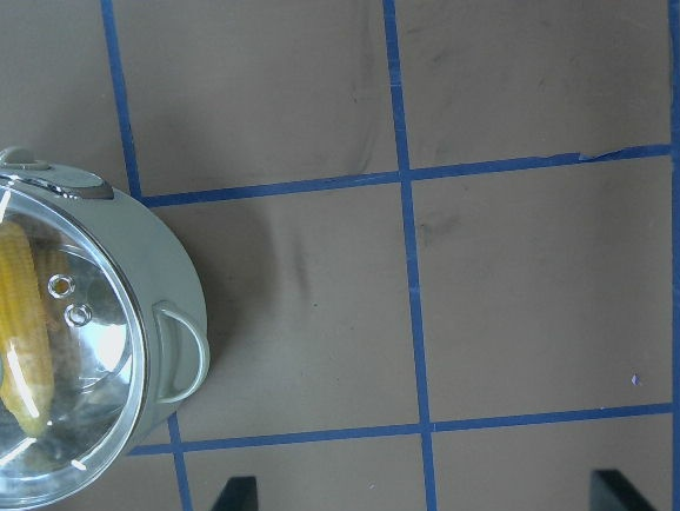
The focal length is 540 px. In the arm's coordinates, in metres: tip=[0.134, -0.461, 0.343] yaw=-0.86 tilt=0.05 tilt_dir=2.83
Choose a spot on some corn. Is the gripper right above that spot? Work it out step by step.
Corn: pixel (27, 389)
Going straight down, the gripper lands at: (409, 300)
Gap right in the picture ≈ -0.310 m
Gap up in the picture ≈ -0.055 m
Picture right, in the arm's axes = (cos(yaw), sin(yaw)) = (cos(-0.86), sin(-0.86)) = (0.652, -0.758)
Picture up, in the arm's axes = (-sin(yaw), cos(yaw)) = (0.758, 0.652)
Move = gap right × picture right + gap up × picture up = -0.310 × (0.652, -0.758) + (-0.055) × (0.758, 0.652) = (-0.244, 0.199) m
Goal = tip + move = (0.134, -0.461) + (-0.244, 0.199) = (-0.110, -0.262) m
Distance to move = √((-0.244)² + 0.199²) = 0.315 m
Lined up (within 0.02 m)? 0.315 ≥ 0.02, so no
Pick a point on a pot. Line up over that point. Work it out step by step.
Pot: pixel (106, 347)
Going straight down, the gripper lands at: (409, 300)
Gap right in the picture ≈ -0.262 m
Gap up in the picture ≈ -0.030 m
Picture right, in the arm's axes = (cos(yaw), sin(yaw)) = (cos(-0.86), sin(-0.86)) = (0.652, -0.758)
Picture up, in the arm's axes = (-sin(yaw), cos(yaw)) = (0.758, 0.652)
Move = gap right × picture right + gap up × picture up = -0.262 × (0.652, -0.758) + (-0.030) × (0.758, 0.652) = (-0.194, 0.179) m
Goal = tip + move = (0.134, -0.461) + (-0.194, 0.179) = (-0.060, -0.282) m
Distance to move = √((-0.194)² + 0.179²) = 0.264 m
Lined up already (within 0.02 m)? 0.264 ≥ 0.02, so no
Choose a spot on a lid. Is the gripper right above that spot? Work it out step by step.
Lid: pixel (72, 342)
Going straight down, the gripper lands at: (409, 300)
Gap right in the picture ≈ -0.287 m
Gap up in the picture ≈ -0.024 m
Picture right, in the arm's axes = (cos(yaw), sin(yaw)) = (cos(-0.86), sin(-0.86)) = (0.652, -0.758)
Picture up, in the arm's axes = (-sin(yaw), cos(yaw)) = (0.758, 0.652)
Move = gap right × picture right + gap up × picture up = -0.287 × (0.652, -0.758) + (-0.024) × (0.758, 0.652) = (-0.205, 0.202) m
Goal = tip + move = (0.134, -0.461) + (-0.205, 0.202) = (-0.071, -0.259) m
Distance to move = √((-0.205)² + 0.202²) = 0.288 m
Lined up (within 0.02 m)? 0.288 ≥ 0.02, so no
